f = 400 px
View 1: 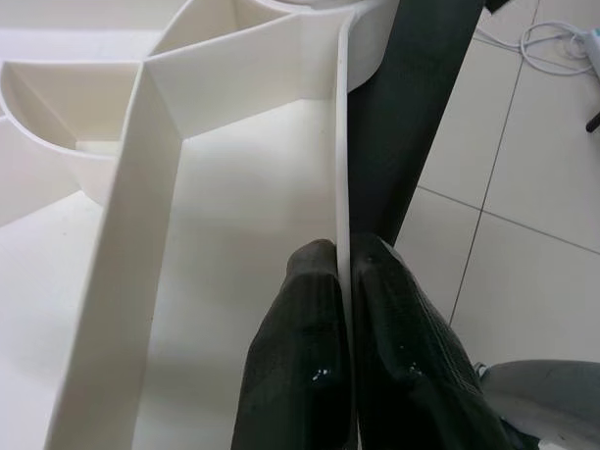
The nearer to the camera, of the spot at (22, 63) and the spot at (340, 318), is the spot at (340, 318).
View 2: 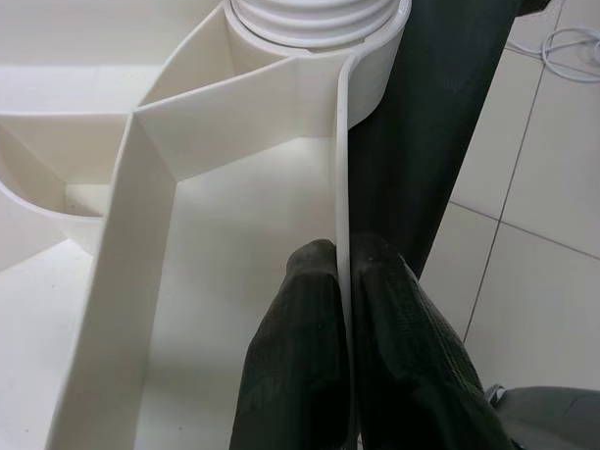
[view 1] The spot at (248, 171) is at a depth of 16.9 centimeters.
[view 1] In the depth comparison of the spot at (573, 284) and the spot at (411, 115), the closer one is the spot at (411, 115).
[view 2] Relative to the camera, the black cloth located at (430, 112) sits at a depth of 18.9 centimeters.
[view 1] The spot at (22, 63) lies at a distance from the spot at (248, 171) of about 9.7 centimeters.
